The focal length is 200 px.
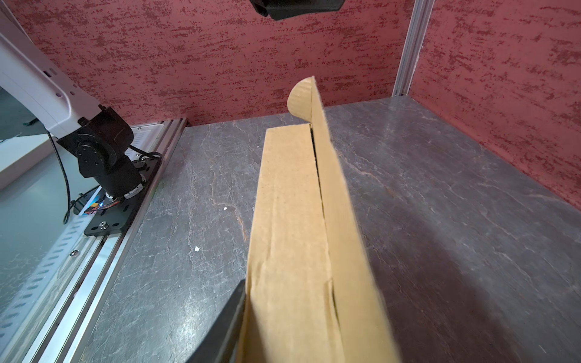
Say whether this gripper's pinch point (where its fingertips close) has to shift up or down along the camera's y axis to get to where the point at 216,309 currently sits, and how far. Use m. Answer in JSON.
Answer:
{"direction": "down", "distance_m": 0.107}

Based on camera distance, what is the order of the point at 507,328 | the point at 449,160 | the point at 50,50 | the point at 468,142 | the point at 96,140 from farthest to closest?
the point at 50,50 → the point at 468,142 → the point at 449,160 → the point at 96,140 → the point at 507,328

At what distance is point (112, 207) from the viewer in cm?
38.3

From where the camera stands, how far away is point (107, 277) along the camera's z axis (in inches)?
11.71

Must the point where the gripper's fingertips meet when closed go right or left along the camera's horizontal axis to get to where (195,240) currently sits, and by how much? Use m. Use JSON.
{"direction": "left", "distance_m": 0.148}

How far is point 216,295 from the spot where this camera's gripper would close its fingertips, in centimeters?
21.9

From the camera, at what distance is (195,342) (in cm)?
23.4

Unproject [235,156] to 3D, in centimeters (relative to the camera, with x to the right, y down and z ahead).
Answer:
(-12.3, -4.3, 48.9)

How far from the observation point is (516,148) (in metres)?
0.410

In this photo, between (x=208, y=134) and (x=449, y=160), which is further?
(x=208, y=134)

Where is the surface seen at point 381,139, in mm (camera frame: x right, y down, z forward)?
(228, -82, 493)

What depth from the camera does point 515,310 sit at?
0.231 metres

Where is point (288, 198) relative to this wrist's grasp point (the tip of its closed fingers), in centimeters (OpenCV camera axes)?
(0.2, -3.9, 1.6)

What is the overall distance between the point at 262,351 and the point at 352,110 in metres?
0.632

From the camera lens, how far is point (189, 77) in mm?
597

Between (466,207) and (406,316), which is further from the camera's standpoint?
(466,207)

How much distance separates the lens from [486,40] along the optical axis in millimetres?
434

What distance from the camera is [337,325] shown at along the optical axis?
2.53 inches

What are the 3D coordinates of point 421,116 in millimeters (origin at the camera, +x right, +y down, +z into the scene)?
(366, -150, 552)

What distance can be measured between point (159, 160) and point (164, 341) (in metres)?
0.369

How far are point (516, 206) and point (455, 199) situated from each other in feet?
0.278

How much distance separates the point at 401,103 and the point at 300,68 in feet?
1.051

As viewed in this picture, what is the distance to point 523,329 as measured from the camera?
0.717 ft

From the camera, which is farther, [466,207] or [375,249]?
[466,207]

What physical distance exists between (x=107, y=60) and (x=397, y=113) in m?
0.803

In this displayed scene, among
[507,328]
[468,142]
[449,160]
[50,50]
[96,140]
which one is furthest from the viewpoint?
[50,50]

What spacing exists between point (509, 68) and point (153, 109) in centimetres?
88.6
